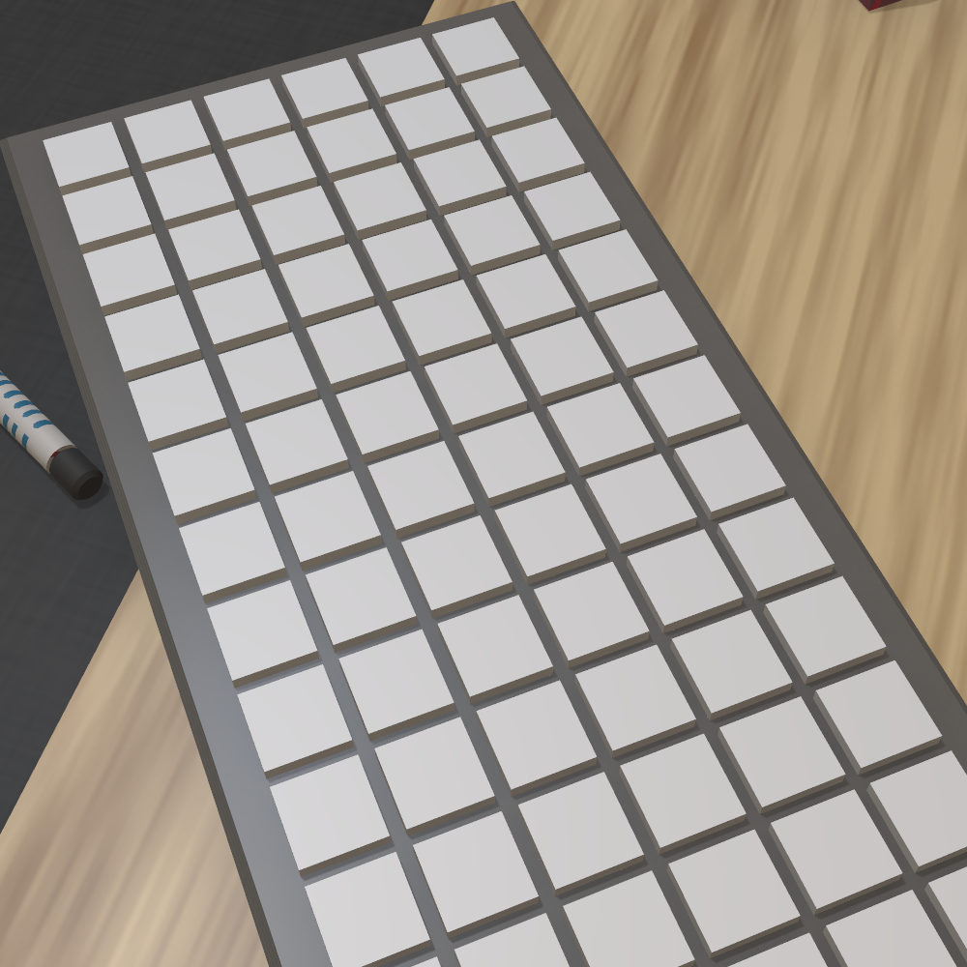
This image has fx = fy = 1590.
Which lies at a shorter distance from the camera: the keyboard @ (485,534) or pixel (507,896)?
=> Pixel (507,896)
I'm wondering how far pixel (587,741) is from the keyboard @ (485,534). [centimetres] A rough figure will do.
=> 5cm
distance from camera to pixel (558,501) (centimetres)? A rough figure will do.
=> 30cm
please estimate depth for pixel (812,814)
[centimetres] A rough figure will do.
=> 27cm
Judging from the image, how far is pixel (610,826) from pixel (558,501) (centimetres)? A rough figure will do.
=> 7cm
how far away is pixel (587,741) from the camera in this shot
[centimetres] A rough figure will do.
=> 28cm
